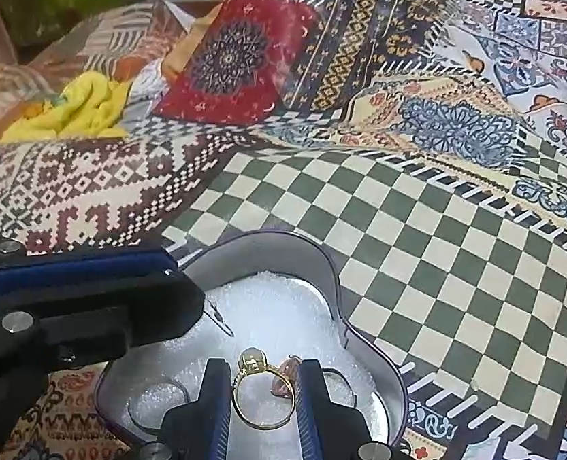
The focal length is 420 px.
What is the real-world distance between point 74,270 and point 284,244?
8.8 cm

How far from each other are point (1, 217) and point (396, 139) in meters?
0.268

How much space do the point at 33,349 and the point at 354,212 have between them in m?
0.164

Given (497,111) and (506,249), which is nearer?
(506,249)

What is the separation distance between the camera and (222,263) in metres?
0.165

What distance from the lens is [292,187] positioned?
0.215 meters

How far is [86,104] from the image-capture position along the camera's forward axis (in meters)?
0.524

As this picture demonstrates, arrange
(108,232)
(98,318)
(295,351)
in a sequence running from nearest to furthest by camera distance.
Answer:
(98,318) < (295,351) < (108,232)

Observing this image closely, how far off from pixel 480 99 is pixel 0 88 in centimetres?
93.5

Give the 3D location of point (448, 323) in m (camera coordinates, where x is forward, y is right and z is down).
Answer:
(0.169, 0.072, 0.039)

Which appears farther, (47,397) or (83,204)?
(83,204)

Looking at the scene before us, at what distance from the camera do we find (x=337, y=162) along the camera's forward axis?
0.742 ft

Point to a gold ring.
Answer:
(263, 401)

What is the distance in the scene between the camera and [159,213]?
226 mm

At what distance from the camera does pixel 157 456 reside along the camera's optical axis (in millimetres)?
71

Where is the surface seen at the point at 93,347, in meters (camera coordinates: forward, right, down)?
(0.083, -0.042, 0.025)

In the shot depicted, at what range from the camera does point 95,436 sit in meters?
0.137

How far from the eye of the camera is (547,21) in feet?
1.558
